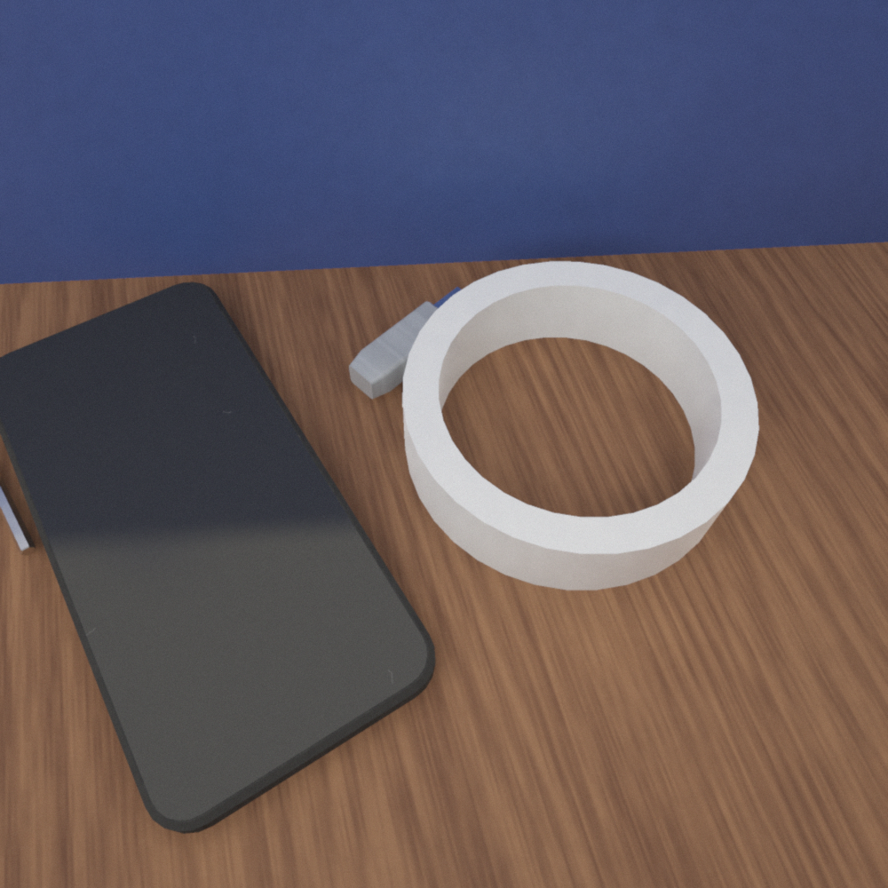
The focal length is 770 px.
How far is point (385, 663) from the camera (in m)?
0.18
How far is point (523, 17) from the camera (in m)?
0.19
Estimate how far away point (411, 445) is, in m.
0.20
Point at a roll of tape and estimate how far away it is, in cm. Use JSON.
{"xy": [616, 325], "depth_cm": 23.5}
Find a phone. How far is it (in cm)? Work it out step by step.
Location: (203, 555)
Edges: (67, 607), (341, 495)
Apparent span = √((341 − 67)² + (607 − 495)²) = 296 px
Actual span ≈ 7.3 cm
Depth = focal length × actual span ÷ apparent span = 770 × 7.3 ÷ 296 = 19.0 cm
